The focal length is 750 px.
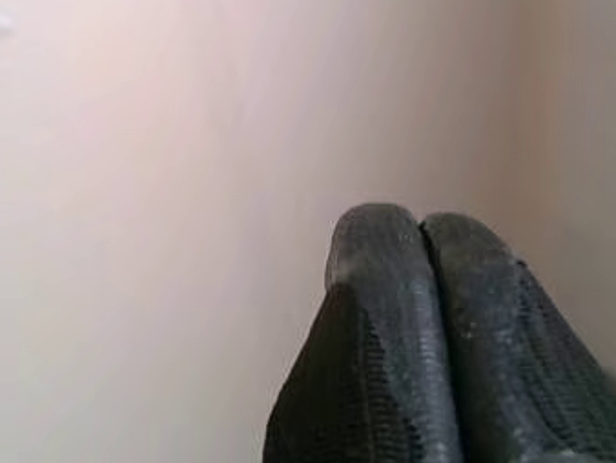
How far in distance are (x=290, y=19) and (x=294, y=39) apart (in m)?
0.015

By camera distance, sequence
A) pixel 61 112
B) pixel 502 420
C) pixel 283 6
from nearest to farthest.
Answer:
pixel 502 420 → pixel 61 112 → pixel 283 6

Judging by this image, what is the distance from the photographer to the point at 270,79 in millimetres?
484

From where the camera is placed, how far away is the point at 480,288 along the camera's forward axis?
0.070 meters

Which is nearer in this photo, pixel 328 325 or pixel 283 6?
pixel 328 325

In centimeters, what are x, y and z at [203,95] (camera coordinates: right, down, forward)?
(-6.3, -8.3, 45.0)

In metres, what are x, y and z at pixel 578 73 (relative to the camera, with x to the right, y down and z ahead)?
(0.276, -0.160, 0.717)

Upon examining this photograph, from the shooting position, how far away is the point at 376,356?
64 mm

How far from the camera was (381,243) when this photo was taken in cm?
7.8

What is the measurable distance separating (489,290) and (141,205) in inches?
15.92

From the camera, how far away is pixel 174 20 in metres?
0.411

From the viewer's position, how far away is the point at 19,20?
34.5 cm

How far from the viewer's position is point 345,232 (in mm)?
86

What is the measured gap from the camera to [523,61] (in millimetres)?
745

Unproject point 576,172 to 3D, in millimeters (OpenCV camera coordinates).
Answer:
(292, -63, 772)

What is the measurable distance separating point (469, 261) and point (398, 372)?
1.8cm

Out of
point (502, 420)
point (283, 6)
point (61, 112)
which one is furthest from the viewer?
point (283, 6)

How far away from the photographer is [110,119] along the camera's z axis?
41.2cm

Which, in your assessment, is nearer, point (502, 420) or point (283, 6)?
point (502, 420)
